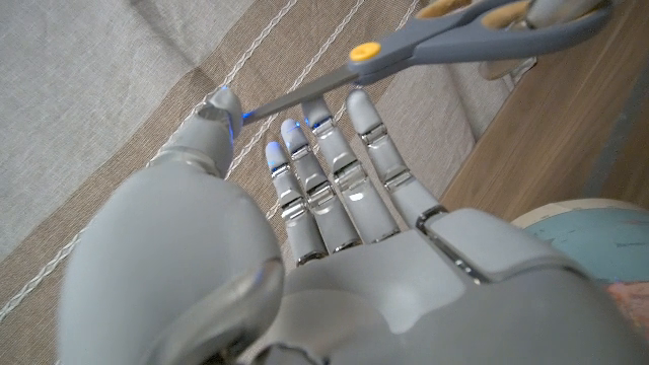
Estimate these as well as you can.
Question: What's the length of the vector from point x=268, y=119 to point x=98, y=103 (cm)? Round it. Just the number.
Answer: 28

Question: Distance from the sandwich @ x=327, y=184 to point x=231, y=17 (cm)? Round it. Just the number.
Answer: not in frame

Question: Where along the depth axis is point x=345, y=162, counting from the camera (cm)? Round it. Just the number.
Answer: 11

